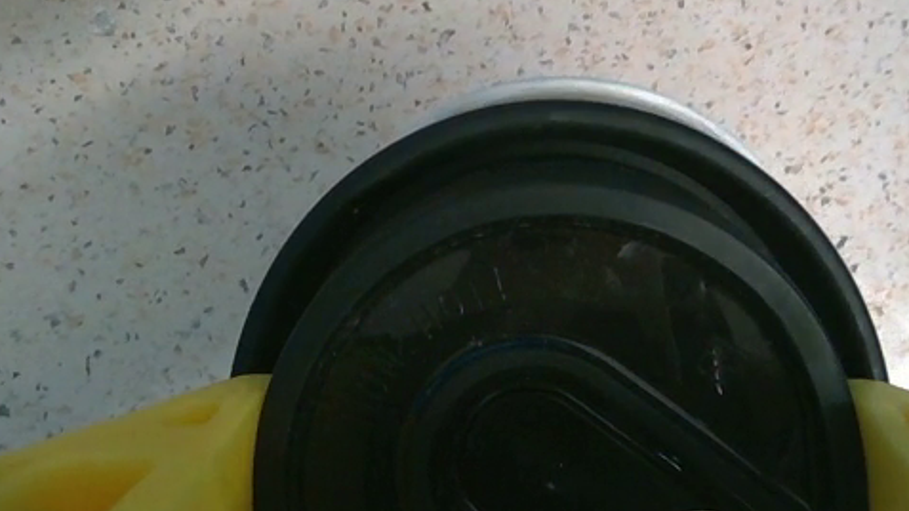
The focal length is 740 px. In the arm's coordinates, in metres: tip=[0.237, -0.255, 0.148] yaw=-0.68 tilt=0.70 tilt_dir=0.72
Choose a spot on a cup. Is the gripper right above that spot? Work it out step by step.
Cup: pixel (566, 359)
Where the gripper would land: (556, 422)
Error right in the picture: about -0.001 m
Error up in the picture: about 0.008 m
Picture right, in the arm's axes = (cos(yaw), sin(yaw)) = (cos(-0.68), sin(-0.68)) = (0.778, -0.629)
Picture up, in the arm's axes = (-sin(yaw), cos(yaw)) = (0.629, 0.778)
Move = error right * picture right + error up * picture up = -0.001 * (0.778, -0.629) + 0.008 * (0.629, 0.778) = (0.004, 0.007) m
Goal = tip + move = (0.237, -0.255) + (0.004, 0.007) = (0.241, -0.248) m
Length of the move = sqrt(0.004^2 + 0.007^2) = 0.008 m
Lined up (within 0.02 m)? 0.008 < 0.02, so yes
